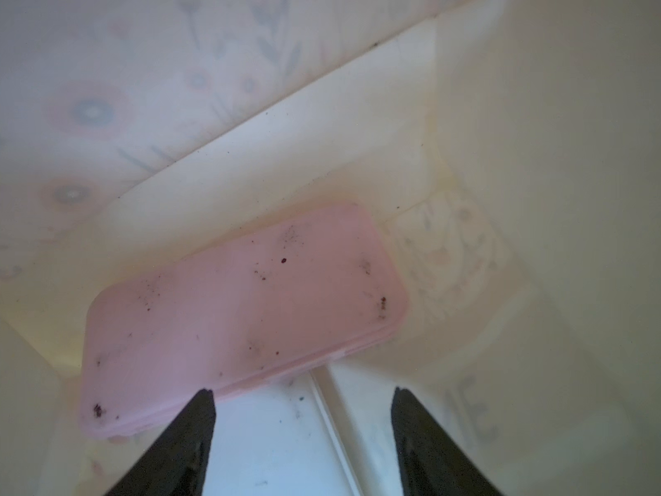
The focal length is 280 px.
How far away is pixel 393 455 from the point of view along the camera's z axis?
0.196 m

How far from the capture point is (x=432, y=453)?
7.1cm

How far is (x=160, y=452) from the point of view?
63mm

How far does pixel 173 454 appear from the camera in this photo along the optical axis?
64 millimetres

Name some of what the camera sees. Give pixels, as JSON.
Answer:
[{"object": "white case", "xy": [274, 434]}, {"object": "pink pencil case", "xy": [244, 314]}]
